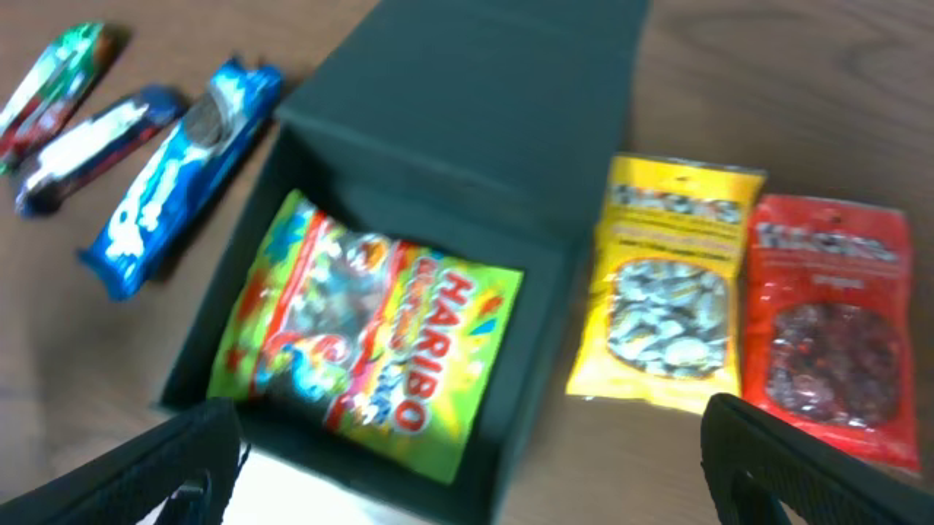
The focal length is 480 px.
From where the picture was taken, the gummy packet at <361, 340> is about 31 cm away.
Distance from the claw tips to the yellow candy packet at <657, 356> is estimated at 25 cm.
For the fingers to line up with the blue Oreo packet at <177, 183>, the hand should shift 20 cm left.
Along the camera's viewing axis, the blue Oreo packet at <177, 183> is 32 cm out.
